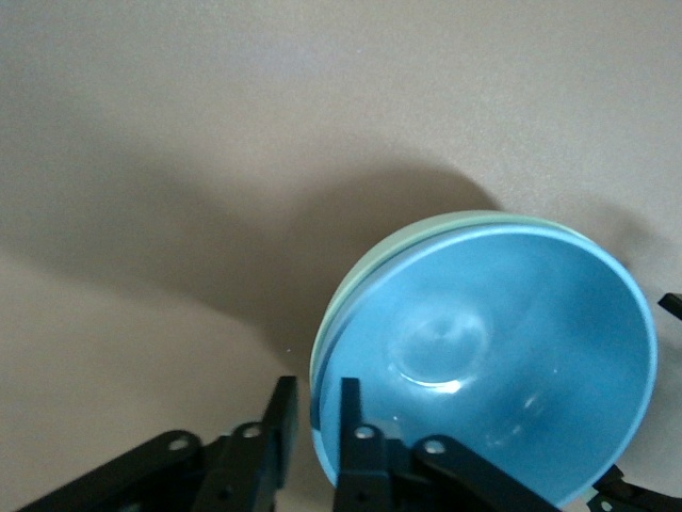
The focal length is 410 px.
I want to know how far the green bowl at x=366, y=266 is from the camera. In metres, please. It may not be in the frame, in which case answer "null".
0.140 m.
Distance between the point at x=524, y=204 and the point at x=188, y=314 please
In metres, please.
0.176 m.
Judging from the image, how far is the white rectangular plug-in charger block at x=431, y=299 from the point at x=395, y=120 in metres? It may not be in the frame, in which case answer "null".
null
